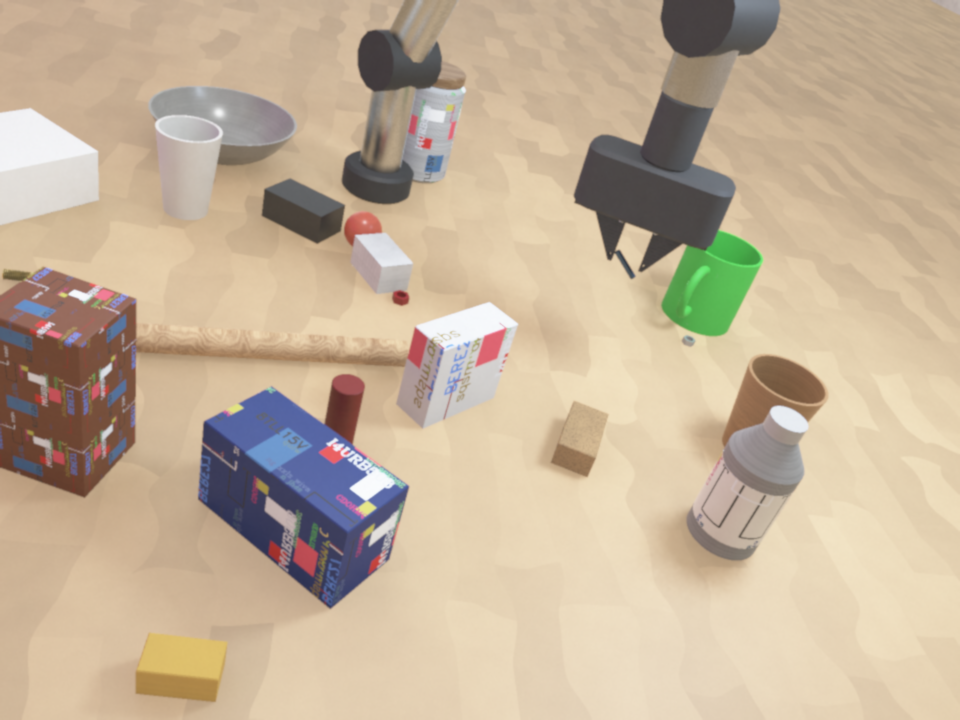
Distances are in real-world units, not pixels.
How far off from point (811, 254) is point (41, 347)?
1.09 meters

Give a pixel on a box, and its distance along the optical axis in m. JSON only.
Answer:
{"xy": [300, 493], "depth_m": 0.527}

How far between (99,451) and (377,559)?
206 millimetres

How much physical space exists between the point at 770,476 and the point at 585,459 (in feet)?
0.50

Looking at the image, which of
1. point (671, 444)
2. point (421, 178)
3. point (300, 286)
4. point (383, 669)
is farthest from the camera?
point (421, 178)

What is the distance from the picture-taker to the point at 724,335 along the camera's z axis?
0.99 metres

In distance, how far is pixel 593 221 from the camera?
116.2 centimetres

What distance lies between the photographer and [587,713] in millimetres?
540

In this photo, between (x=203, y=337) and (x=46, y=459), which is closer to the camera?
(x=46, y=459)

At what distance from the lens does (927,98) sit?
2449mm

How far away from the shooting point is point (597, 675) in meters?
0.57

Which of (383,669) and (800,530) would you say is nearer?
(383,669)

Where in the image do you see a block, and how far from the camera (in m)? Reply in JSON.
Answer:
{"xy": [303, 210], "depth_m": 0.917}

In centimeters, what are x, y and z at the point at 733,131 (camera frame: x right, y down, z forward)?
(51.2, -46.1, 168.4)

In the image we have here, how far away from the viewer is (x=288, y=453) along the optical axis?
552 mm

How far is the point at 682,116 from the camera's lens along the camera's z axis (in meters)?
0.71

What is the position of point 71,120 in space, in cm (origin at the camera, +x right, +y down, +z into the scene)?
(-50.0, -29.3, 102.1)

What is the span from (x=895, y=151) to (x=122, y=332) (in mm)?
1820

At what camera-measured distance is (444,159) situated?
111.4cm
